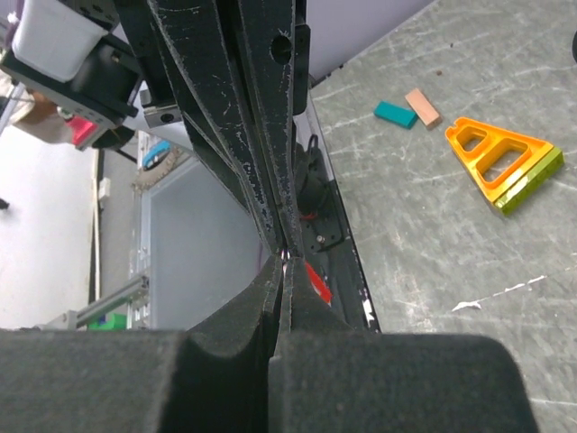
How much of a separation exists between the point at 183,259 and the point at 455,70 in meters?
0.640

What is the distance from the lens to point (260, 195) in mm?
146

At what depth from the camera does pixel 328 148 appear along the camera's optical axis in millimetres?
716

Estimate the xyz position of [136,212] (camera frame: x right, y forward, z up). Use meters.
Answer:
(-0.402, 1.049, 0.011)

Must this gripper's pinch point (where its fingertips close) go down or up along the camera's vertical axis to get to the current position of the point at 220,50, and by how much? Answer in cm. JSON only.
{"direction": "up", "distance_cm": 7.3}

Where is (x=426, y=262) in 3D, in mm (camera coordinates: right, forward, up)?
(191, 533, -63)

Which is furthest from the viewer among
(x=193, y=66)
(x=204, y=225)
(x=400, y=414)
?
(x=204, y=225)

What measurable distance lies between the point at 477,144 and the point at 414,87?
7.27 inches

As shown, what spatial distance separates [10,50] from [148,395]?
47.2 cm

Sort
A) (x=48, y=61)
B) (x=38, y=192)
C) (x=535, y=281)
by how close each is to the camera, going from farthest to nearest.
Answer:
1. (x=38, y=192)
2. (x=535, y=281)
3. (x=48, y=61)

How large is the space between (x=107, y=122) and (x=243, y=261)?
0.360 m

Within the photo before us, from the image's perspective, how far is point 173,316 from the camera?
2.669 ft

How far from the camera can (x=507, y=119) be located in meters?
0.532

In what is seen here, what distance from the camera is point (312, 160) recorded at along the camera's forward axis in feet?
2.320

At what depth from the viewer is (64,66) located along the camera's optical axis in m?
0.384

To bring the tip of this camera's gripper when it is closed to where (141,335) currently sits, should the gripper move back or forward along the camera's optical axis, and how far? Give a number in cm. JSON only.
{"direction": "back", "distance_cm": 11.6}

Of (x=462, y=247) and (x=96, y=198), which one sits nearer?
(x=462, y=247)

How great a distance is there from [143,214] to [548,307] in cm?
90.2

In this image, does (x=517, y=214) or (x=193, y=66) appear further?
(x=517, y=214)

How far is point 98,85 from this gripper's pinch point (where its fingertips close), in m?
0.406

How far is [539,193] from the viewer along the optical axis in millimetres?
474

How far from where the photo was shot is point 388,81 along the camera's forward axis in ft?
2.241

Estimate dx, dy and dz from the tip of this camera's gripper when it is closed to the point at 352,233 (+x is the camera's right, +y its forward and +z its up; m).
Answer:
(0.103, 0.473, -0.009)

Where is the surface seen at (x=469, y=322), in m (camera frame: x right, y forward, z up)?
(0.223, 0.474, -0.131)

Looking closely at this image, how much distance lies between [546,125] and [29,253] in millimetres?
2712

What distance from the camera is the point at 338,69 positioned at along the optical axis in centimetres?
78.5

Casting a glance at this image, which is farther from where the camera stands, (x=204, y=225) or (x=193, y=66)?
(x=204, y=225)
